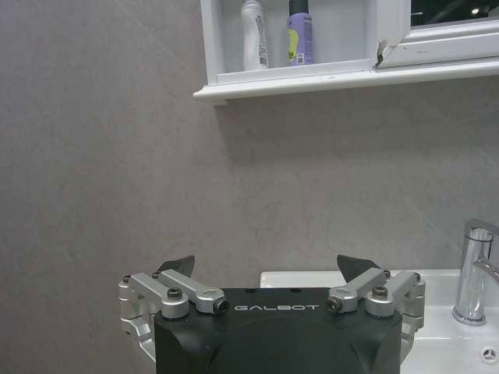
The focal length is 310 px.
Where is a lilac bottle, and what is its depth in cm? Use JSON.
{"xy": [300, 52], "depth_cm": 51.0}
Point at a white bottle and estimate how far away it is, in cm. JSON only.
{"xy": [252, 13], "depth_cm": 50.7}
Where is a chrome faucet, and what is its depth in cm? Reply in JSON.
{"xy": [480, 234], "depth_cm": 50.4}
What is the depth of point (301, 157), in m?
0.600
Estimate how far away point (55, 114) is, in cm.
64.9
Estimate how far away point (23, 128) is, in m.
0.663
